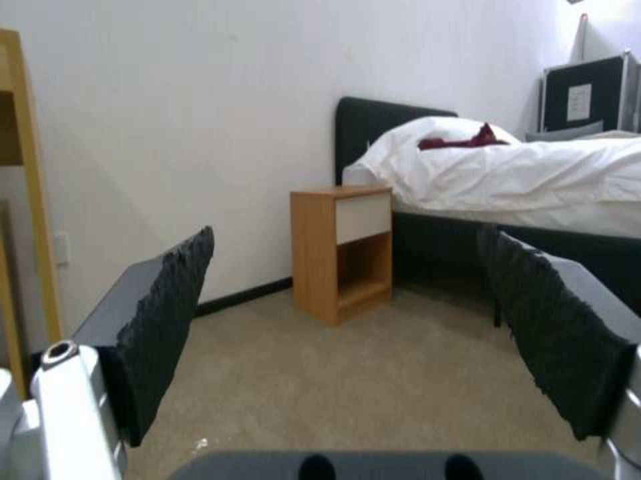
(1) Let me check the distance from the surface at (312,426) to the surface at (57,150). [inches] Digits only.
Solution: 44.9
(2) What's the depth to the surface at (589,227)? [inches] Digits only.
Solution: 41.3
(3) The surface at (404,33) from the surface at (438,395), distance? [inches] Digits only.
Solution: 75.6
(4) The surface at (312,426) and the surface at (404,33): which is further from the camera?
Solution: surface at (404,33)
